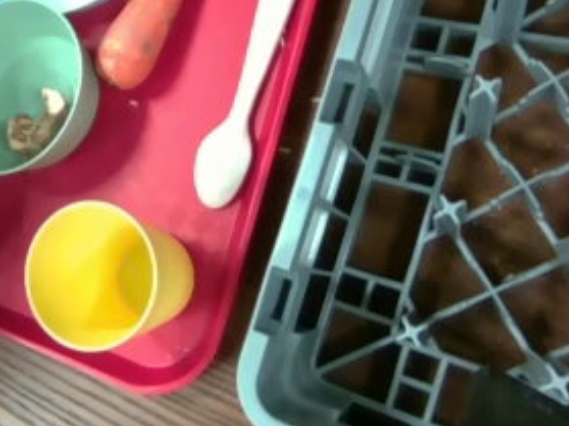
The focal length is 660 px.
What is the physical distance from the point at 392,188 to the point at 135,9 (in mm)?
188

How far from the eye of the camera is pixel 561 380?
0.27m

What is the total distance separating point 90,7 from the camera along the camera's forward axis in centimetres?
42.6

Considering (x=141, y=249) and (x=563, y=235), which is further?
(x=141, y=249)

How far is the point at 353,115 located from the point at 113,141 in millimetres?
178

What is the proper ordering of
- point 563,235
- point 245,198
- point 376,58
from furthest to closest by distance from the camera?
point 245,198 > point 563,235 > point 376,58

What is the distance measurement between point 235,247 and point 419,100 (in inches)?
5.14

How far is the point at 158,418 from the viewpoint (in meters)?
0.40

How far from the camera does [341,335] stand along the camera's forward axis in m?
0.37

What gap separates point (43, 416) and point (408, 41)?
32.1cm

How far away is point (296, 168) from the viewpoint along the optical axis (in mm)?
396

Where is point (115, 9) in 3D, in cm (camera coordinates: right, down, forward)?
(-11.6, -14.1, 43.6)

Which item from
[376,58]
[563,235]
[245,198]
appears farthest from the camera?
[245,198]

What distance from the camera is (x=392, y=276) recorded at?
374 millimetres

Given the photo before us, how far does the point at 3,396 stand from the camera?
0.43 metres

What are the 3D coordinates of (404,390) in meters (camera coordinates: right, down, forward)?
(0.057, 0.088, 0.361)

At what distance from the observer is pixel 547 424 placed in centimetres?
8.6

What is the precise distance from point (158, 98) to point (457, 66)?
180 millimetres

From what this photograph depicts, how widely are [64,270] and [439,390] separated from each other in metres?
0.20

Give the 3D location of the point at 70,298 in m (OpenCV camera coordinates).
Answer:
(-0.119, 0.048, 0.357)

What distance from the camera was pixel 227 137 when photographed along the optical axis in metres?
0.40

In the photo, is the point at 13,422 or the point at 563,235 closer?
the point at 563,235

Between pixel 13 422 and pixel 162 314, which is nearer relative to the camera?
pixel 162 314
